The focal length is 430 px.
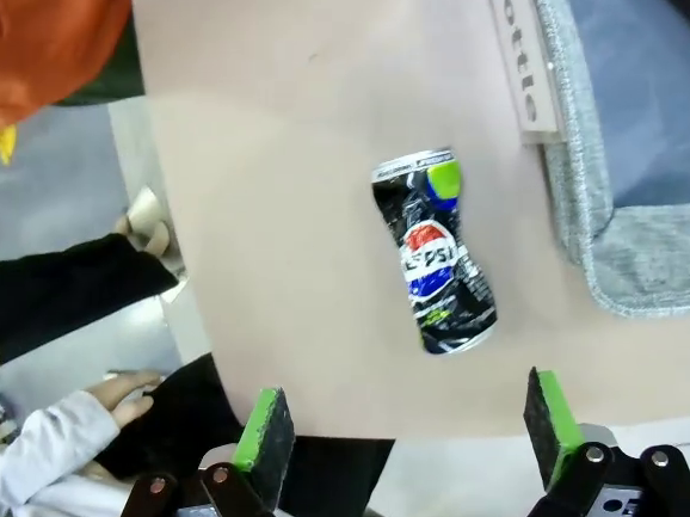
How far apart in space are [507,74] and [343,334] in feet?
0.77

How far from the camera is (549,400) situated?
0.361 ft

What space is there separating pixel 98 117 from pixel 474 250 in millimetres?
1639

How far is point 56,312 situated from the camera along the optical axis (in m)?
1.01

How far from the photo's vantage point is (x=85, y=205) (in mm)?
1573

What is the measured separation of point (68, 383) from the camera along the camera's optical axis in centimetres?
223.7

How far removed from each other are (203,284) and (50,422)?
7.77 inches

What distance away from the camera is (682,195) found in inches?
8.74

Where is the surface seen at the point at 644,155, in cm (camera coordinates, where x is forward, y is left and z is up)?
(22.6, -19.2, 6.8)

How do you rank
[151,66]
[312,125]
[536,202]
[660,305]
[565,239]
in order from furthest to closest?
[151,66]
[312,125]
[536,202]
[565,239]
[660,305]

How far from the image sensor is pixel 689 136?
0.21 m

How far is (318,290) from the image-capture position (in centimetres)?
34.6

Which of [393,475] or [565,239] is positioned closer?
[565,239]

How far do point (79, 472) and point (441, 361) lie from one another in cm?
33.3

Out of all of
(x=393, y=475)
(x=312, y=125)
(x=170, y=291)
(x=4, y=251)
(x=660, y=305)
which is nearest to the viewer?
(x=660, y=305)

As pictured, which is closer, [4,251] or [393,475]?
[393,475]

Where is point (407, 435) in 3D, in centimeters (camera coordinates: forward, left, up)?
(35.6, -5.6, -15.5)

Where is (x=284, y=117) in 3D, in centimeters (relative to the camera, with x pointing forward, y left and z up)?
(31.4, 4.5, 10.7)

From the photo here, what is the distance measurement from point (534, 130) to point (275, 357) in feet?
0.93

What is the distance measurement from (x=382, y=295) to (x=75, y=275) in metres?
1.14

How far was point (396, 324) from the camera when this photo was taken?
13.01 inches

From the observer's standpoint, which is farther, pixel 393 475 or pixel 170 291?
pixel 170 291

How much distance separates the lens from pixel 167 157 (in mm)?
362
